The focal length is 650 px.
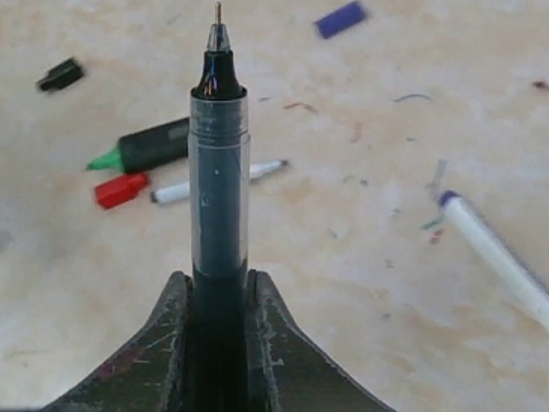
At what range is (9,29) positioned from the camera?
1.680 ft

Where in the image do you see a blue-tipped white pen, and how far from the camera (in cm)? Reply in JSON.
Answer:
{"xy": [518, 277], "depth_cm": 30.8}

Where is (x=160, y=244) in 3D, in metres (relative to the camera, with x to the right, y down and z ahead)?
(-0.068, 0.023, 0.384)

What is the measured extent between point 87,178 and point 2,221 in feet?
0.220

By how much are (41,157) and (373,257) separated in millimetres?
243

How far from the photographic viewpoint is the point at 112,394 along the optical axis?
0.261 ft

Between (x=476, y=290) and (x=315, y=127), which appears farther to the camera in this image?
(x=315, y=127)

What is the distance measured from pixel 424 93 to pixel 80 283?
232 millimetres

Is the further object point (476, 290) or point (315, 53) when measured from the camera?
point (315, 53)

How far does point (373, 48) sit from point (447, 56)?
4.4 centimetres

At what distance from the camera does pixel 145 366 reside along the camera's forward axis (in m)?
0.091

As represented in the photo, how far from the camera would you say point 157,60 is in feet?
1.469

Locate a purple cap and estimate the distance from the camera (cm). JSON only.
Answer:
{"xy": [340, 20], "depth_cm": 40.6}

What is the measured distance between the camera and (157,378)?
87 mm

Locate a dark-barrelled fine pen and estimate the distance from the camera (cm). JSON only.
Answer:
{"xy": [218, 151], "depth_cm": 10.0}

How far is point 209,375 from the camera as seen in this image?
0.290ft

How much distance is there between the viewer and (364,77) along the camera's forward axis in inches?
15.39

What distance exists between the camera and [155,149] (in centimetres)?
39.6

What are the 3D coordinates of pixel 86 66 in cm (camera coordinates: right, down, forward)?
(-13.8, -10.2, 46.8)

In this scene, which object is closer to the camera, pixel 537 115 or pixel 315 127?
pixel 537 115
